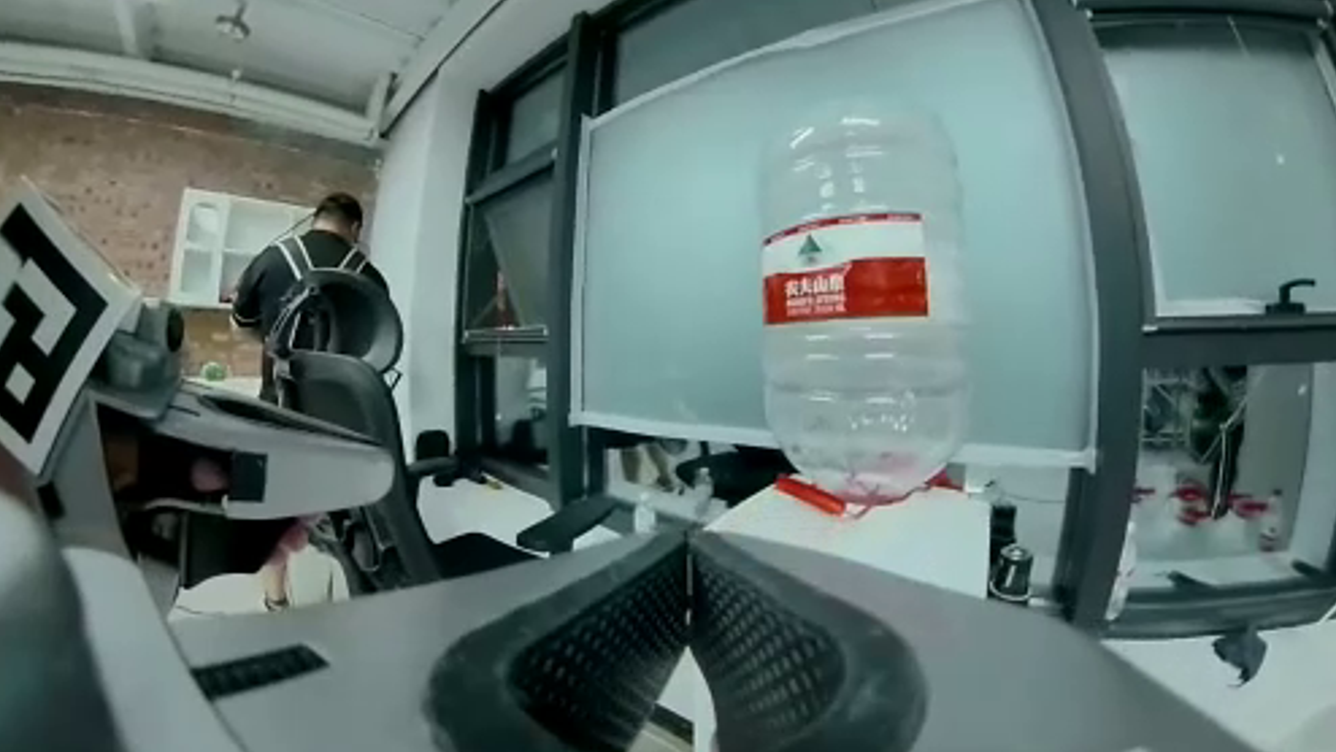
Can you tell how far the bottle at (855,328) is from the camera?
0.359 m.
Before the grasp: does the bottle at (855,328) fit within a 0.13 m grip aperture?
No.
